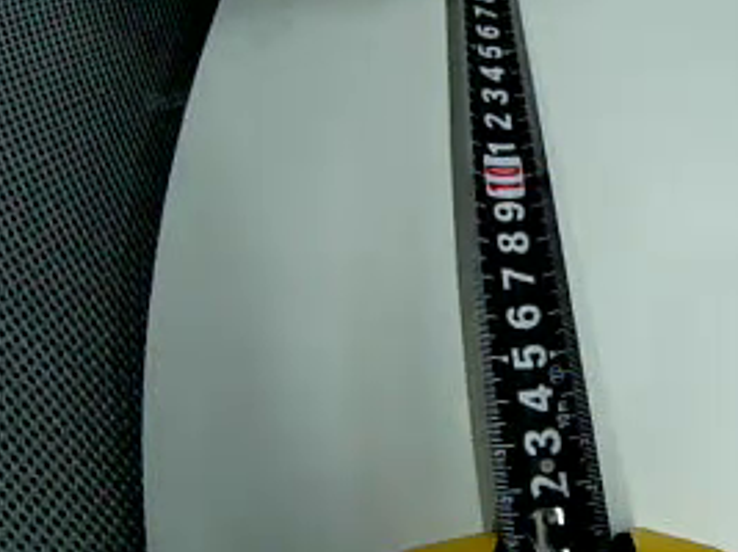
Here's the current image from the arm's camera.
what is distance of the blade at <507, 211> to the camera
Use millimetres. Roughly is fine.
144

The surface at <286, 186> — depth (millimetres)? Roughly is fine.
186

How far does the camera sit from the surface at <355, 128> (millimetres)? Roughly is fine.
187

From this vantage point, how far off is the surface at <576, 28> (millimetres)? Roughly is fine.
178

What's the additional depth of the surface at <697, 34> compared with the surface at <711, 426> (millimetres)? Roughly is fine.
42

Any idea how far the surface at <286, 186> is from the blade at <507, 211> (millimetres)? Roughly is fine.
75

